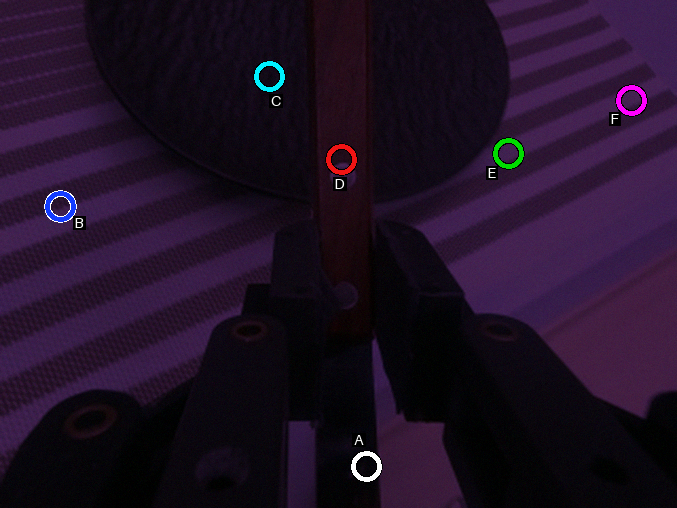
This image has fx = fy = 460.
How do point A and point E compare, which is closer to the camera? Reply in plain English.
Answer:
Looking at point A and point E, what sits nearer the lens is point A.
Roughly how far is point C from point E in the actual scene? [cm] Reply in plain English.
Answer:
As the crow flies, point C to point E is 13.2 cm.
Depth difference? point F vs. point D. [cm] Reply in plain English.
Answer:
The offset in depth of point F relative to point D is 20.0 cm.
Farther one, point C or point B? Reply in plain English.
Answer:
Of point C and point B, the camera is farther from point C.
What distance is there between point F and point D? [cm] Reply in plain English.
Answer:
Measured point to point, point F and point D are 27.9 cm apart.
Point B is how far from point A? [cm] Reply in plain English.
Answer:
From point A to point B it is 16.0 cm.
